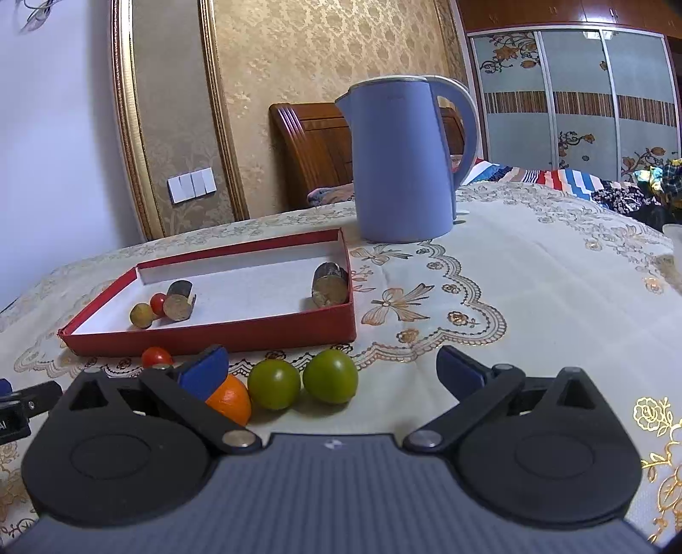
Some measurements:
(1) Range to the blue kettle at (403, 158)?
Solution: about 401 millimetres
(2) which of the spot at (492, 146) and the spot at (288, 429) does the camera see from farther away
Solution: the spot at (492, 146)
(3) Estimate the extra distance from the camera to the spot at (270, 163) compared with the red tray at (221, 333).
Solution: about 1053 millimetres
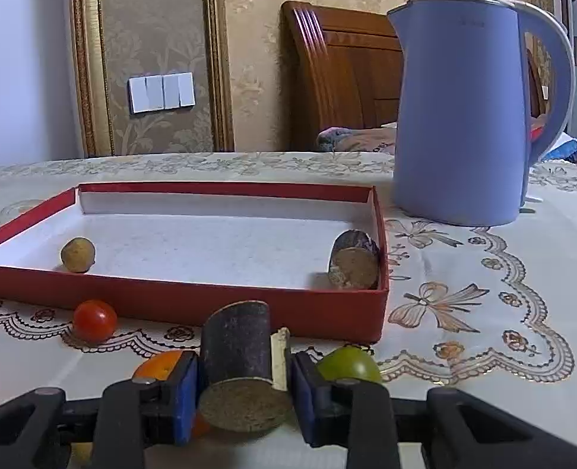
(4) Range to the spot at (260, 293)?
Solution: about 243 millimetres
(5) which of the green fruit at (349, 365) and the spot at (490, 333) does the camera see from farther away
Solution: the spot at (490, 333)
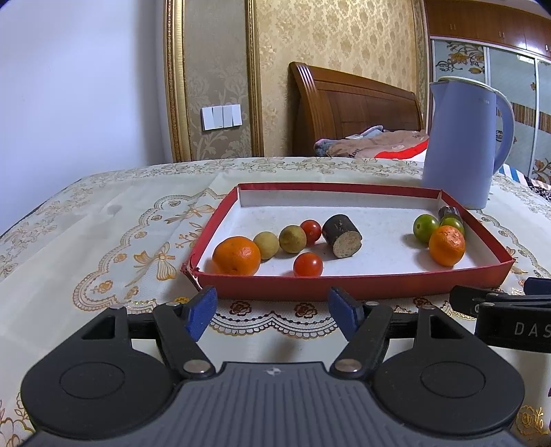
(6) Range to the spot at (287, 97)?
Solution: about 1167 millimetres
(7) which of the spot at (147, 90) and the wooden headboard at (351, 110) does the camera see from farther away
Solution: the wooden headboard at (351, 110)
